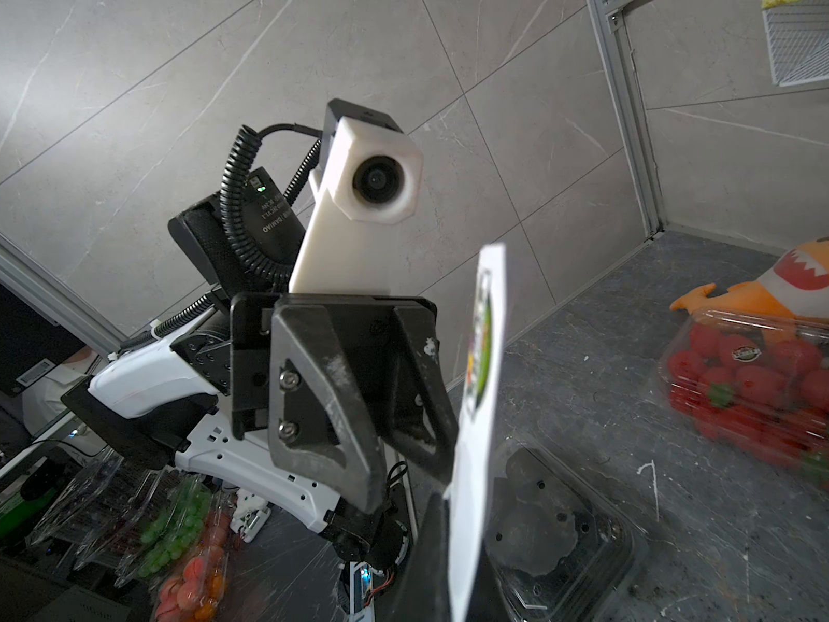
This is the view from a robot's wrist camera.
Are the gripper fingertips closer than 100 cm to the strawberry box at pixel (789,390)? Return a boolean.
true
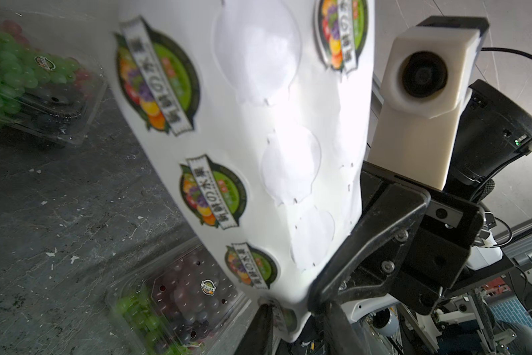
Are the gripper fingertips closer than 20 cm to the sticker at pixel (156,71)? Return a boolean.
true
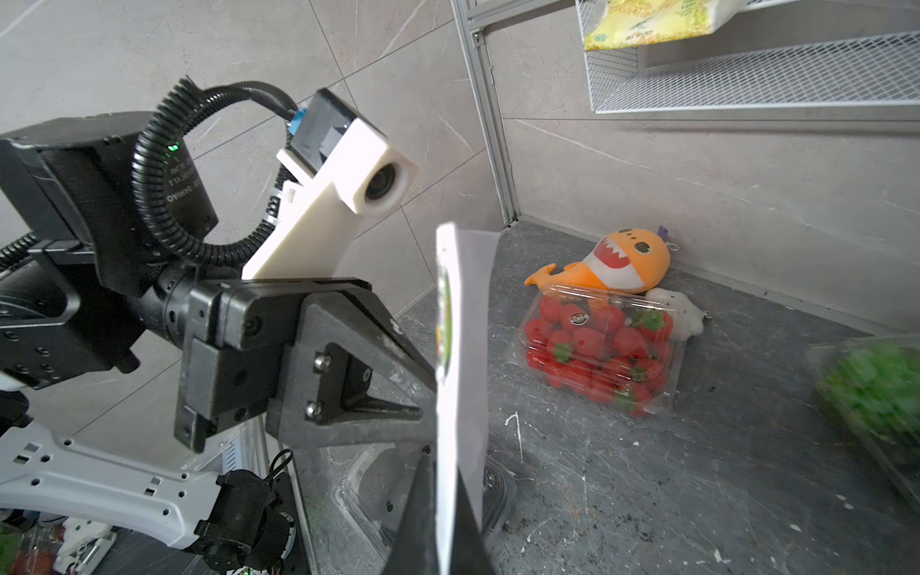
Are the gripper fingertips closer than 20 cm to the strawberry box at pixel (602,348)? Return a boolean.
false
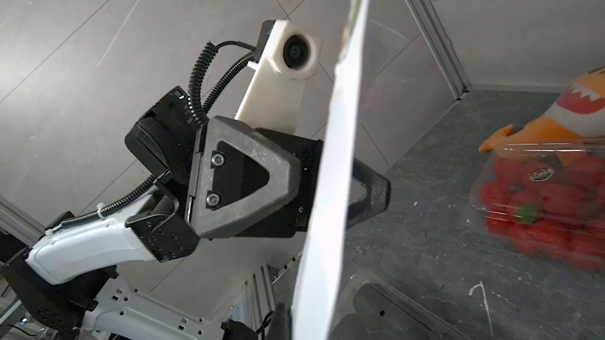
Are the gripper fingertips closer than 25 cm to the strawberry box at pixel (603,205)? Return a boolean.
false
